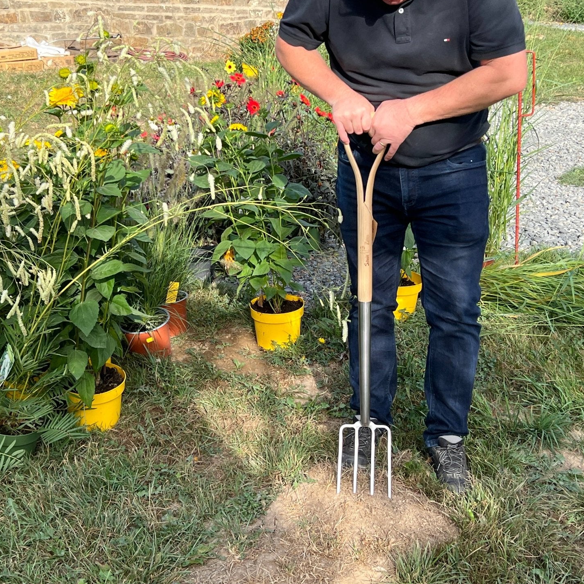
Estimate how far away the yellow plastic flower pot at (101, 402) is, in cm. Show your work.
Edges: (70, 411), (122, 368)
Actual size: about 27.5 cm
Size in pixels = sqrt((122 - 70)^2 + (411 - 368)^2) = 67 px
Focal length: about 670 px
Depth = focal length * actual size / size in pixels = 670 * 27.5 / 67 = 275.0 cm
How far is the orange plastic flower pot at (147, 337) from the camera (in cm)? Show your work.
Edges: (160, 307), (160, 356)
Actual size: about 23.5 cm
Size in pixels = 356 - 307 = 49 px
Depth = focal length * actual size / size in pixels = 670 * 23.5 / 49 = 321.3 cm
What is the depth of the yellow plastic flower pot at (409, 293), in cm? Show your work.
Edges: (413, 271), (402, 320)
Actual size: about 26.7 cm
Size in pixels = sqrt((413 - 402)^2 + (320 - 271)^2) = 50 px
Depth = focal length * actual size / size in pixels = 670 * 26.7 / 50 = 357.8 cm
